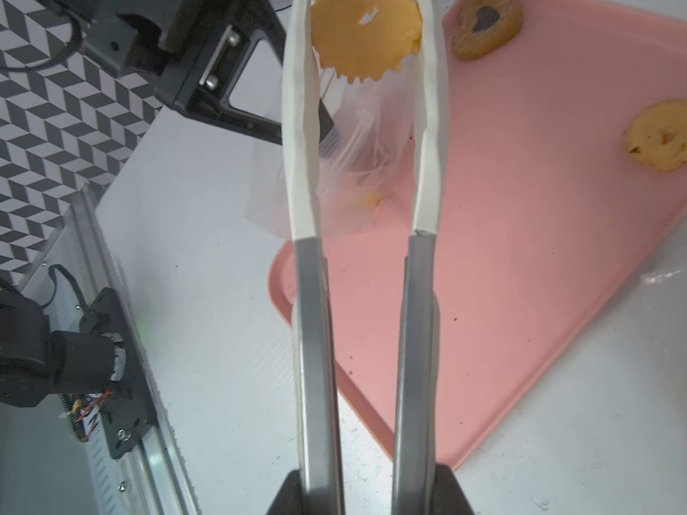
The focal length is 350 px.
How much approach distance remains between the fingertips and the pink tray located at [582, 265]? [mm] 137 millimeters
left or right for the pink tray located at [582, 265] right
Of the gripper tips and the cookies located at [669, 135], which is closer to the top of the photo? the cookies located at [669, 135]
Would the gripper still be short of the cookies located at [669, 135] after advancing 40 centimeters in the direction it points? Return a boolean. false
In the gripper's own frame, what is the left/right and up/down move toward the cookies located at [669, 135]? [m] right 0.184 meters and up 0.070 meters
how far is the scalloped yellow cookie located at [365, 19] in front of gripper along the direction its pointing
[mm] 67 millimeters
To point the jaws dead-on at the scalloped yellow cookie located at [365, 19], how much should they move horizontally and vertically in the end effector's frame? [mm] right 2 millimeters and up 108 millimeters
